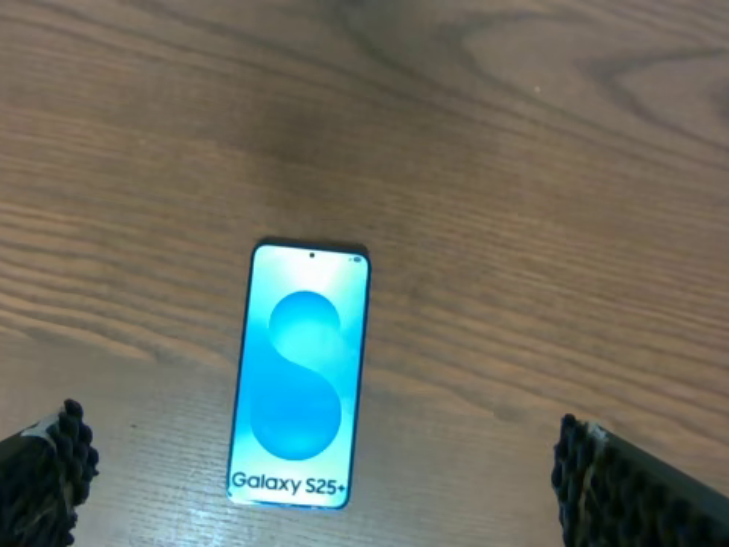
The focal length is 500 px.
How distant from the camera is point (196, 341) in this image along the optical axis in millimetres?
304

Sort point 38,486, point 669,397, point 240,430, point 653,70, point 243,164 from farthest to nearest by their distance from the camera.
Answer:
point 653,70 > point 669,397 > point 243,164 > point 240,430 > point 38,486

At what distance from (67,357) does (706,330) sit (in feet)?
1.386

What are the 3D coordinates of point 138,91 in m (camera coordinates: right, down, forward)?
(-0.149, -0.120, 0.315)

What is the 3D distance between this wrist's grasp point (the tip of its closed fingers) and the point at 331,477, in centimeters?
22.3

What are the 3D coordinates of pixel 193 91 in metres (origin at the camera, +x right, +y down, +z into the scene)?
(-0.114, -0.121, 0.320)

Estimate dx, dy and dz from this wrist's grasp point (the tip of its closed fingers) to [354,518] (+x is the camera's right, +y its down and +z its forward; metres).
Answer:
(0.002, 0.119, 0.212)

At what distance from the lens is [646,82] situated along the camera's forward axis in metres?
0.366

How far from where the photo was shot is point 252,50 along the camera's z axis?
1.077 feet

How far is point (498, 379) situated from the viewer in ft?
1.080

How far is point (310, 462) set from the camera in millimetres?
298

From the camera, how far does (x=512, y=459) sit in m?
0.325

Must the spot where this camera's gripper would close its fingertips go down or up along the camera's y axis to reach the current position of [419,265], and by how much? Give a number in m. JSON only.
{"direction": "up", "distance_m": 0.039}

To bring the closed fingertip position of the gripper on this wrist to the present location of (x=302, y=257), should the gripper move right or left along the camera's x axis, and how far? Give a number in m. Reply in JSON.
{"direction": "left", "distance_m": 0.031}

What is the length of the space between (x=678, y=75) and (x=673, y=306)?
6.56 inches

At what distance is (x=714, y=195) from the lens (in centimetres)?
36.4

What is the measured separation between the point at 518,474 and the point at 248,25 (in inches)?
13.70

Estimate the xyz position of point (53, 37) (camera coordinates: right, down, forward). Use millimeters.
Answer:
(-206, -157, 310)

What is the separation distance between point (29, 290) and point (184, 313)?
9.8 cm

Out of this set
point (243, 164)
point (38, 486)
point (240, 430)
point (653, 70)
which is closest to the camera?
point (38, 486)

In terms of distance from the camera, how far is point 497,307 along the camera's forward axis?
1.096 ft

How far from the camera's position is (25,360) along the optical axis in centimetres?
28.8

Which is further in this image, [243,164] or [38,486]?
[243,164]

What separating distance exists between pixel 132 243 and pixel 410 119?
0.201 m

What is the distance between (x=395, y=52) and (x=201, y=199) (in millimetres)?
167
